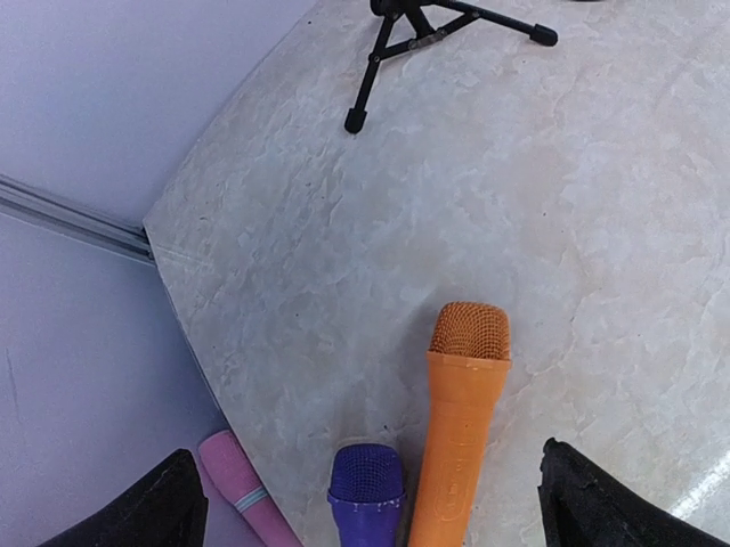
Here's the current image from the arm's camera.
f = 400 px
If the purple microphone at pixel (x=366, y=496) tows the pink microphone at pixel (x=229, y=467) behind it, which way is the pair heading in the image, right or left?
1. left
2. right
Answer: 2
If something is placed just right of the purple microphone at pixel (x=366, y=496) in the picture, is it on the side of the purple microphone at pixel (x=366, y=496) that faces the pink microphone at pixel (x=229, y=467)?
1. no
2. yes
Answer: 1
